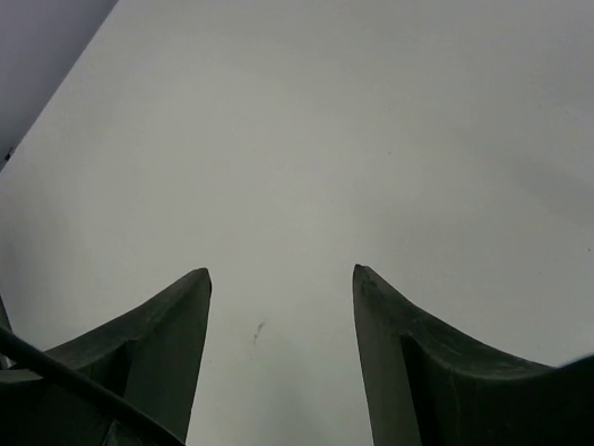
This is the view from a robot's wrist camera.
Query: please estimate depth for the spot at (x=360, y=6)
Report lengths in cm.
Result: 30.6 cm
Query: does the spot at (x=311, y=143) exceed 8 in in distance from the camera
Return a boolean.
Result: true
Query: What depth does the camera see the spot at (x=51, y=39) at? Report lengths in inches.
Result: 21.8 in
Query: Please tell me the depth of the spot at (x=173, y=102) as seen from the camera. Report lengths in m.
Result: 0.387 m
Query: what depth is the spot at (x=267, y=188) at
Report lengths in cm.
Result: 29.7 cm
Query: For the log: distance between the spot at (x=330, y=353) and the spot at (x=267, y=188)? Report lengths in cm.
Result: 11.6 cm
